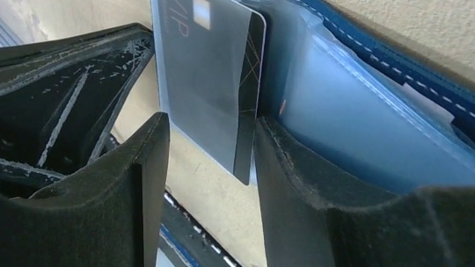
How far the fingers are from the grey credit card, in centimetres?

Distance is 3.6 cm.

